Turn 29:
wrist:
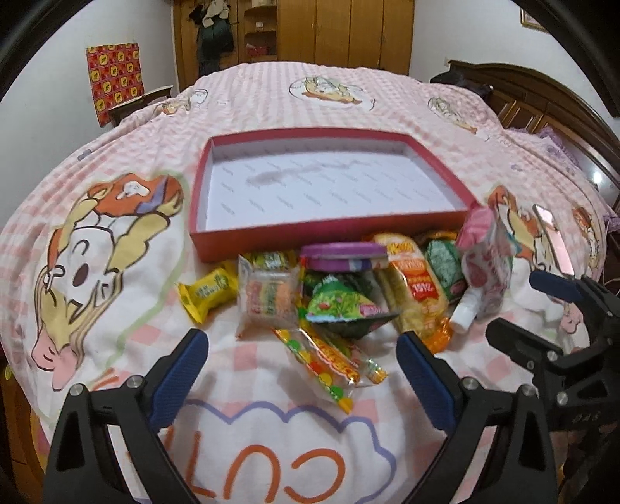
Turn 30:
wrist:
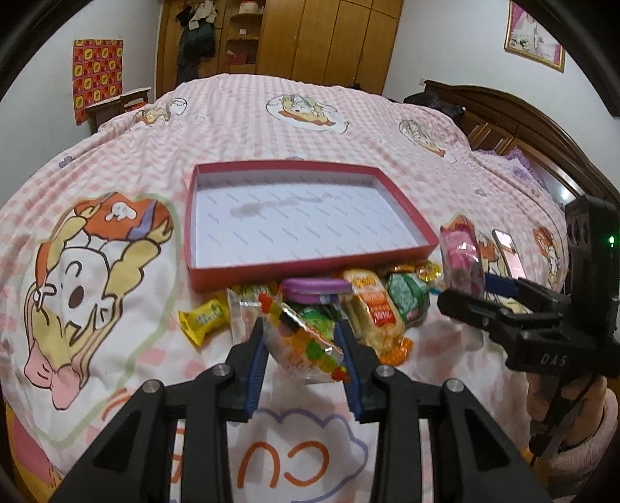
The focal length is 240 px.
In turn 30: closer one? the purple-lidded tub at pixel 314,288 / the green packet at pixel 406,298 the purple-lidded tub
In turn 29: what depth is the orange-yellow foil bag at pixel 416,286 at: 139 millimetres
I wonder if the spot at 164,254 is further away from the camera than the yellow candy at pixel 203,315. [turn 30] yes
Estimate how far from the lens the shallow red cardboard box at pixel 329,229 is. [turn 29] 170 millimetres
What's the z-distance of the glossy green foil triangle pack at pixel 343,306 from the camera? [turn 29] 123 millimetres
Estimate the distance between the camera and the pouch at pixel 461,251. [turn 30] 145 millimetres
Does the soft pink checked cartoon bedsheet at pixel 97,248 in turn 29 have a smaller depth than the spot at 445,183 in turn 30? yes
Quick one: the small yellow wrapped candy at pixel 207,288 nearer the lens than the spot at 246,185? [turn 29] yes
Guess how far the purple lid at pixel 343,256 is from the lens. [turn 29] 131 millimetres
